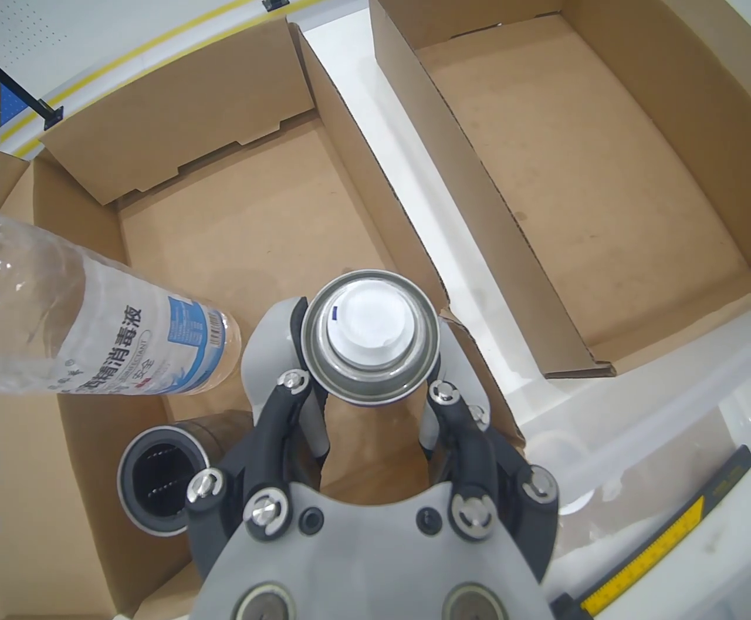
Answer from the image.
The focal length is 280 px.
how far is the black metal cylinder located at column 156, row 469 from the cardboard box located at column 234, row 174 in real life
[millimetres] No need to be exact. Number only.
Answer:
228
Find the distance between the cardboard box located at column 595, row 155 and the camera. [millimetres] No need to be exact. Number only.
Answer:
219
